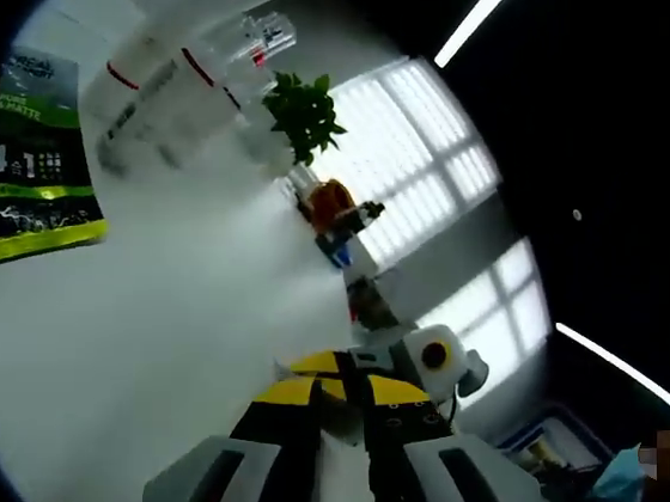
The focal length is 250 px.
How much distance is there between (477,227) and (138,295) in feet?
9.025

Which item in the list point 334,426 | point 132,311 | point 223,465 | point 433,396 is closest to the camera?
point 223,465

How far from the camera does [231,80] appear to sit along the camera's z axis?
6.80 inches

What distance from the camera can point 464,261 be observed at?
235.8 centimetres

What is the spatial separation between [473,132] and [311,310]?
9.118 feet

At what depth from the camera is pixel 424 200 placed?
233.0 centimetres

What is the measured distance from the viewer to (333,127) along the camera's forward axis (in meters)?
0.840

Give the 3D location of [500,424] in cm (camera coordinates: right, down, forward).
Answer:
(229.4, 237.3, 230.6)

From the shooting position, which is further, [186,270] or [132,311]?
[186,270]

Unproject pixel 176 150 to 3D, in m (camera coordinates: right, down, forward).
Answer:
(-0.147, -0.096, 0.189)

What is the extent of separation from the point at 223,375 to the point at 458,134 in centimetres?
281.8

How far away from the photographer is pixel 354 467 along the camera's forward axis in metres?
0.149

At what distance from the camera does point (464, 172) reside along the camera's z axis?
229.9cm

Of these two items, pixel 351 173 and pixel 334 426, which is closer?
pixel 334 426

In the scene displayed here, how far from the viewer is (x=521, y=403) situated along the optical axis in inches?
90.24

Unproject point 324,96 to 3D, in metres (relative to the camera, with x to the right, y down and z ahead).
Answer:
(-0.038, -0.565, 0.801)

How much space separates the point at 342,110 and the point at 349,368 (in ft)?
7.865

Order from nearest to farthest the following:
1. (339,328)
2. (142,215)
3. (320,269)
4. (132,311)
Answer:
(132,311) < (142,215) < (339,328) < (320,269)

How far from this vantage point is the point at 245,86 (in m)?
0.182

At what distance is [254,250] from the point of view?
10.91 inches

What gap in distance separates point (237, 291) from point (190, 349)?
0.279ft

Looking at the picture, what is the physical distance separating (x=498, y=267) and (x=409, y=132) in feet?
5.523

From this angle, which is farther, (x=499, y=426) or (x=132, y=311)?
(x=499, y=426)
